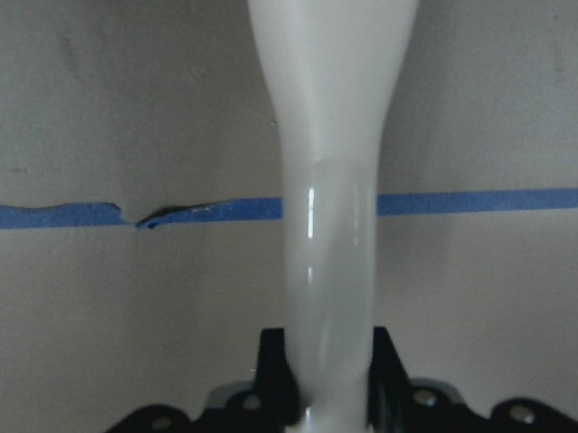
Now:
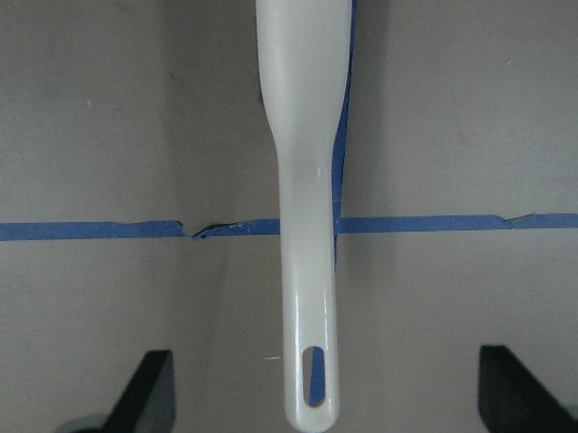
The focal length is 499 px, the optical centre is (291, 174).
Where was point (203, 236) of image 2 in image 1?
[152, 224]
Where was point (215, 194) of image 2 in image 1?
[166, 163]
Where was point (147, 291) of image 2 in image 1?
[77, 297]
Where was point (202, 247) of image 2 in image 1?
[152, 238]
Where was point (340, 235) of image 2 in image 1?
hidden
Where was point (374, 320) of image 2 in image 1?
[400, 322]
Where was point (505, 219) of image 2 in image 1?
out of view
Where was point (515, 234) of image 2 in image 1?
out of view
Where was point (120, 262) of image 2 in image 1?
[30, 260]
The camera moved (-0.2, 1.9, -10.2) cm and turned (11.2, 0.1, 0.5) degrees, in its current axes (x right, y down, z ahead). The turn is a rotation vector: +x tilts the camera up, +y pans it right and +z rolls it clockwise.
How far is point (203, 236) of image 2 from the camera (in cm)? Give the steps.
Same point in image 1: (152, 224)
Lens distortion: small
Corrected for the turn = (152, 224) rotated by (-11.2, -0.1, -0.5) degrees = (146, 327)
Disparity in y = 327 − 236 = 91 px
Pixels from centre = 327 − 174 = 153 px
Depth = (focal length × move down − pixels from centre × move ahead) ÷ disparity = (499 × 1.9 − 153 × (-10.2)) ÷ 91 = (948.1 − (-1560.6)) ÷ 91 = 2508.7 ÷ 91 = 27.6 cm
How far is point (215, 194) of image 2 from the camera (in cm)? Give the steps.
Same point in image 1: (166, 163)
Lens distortion: small
Corrected for the turn = (166, 163) rotated by (-11.2, -0.1, -0.5) degrees = (164, 263)
Disparity in y = 263 − 194 = 69 px
Pixels from centre = 263 − 174 = 89 px
Depth = (focal length × move down − pixels from centre × move ahead) ÷ disparity = (499 × 1.9 − 89 × (-10.2)) ÷ 69 = (948.1 − (-907.8)) ÷ 69 = 1855.9 ÷ 69 = 26.9 cm
